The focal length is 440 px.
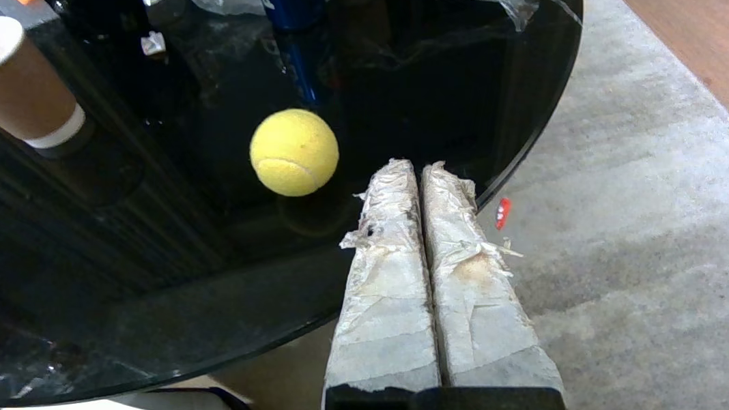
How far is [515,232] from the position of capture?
30.25 inches

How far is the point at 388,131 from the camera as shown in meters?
0.373

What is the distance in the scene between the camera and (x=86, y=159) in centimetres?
40.5

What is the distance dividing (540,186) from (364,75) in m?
0.524

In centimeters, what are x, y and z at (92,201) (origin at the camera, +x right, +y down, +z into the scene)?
(-23.0, -0.3, 37.7)

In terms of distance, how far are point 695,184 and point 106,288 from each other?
91.3cm

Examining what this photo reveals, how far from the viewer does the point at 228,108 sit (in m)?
0.414

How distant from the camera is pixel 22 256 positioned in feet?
1.166

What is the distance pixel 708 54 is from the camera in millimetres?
934

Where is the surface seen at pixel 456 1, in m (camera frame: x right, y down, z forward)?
(0.095, -0.211, 0.451)

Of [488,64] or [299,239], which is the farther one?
[488,64]

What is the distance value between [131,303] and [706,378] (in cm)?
74.1

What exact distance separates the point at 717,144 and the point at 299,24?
82.4cm

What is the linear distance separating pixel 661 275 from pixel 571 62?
490mm

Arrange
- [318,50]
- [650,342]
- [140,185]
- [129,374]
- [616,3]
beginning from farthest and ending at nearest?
[616,3]
[650,342]
[318,50]
[140,185]
[129,374]

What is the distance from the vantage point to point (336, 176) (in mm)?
354

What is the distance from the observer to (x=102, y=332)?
12.25 inches

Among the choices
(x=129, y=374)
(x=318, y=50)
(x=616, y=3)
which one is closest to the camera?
(x=129, y=374)

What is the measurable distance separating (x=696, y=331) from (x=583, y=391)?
20.3cm

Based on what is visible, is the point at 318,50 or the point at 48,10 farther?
the point at 48,10

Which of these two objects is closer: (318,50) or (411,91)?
(411,91)

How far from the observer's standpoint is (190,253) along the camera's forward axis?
33.6 centimetres

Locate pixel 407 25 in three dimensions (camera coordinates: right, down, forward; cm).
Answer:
(4.3, -18.2, 44.1)
